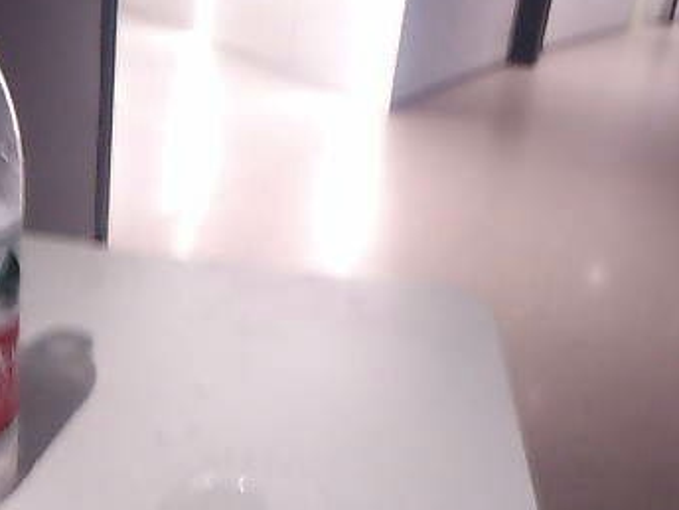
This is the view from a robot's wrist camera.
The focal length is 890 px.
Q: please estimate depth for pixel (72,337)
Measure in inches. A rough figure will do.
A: 22 in
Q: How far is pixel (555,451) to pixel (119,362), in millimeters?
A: 1689 mm
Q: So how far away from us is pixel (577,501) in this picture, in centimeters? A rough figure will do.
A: 188 cm
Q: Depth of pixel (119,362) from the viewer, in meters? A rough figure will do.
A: 0.53 m
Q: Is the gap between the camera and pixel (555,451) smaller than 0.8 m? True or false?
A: false
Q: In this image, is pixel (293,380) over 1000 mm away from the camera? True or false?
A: false
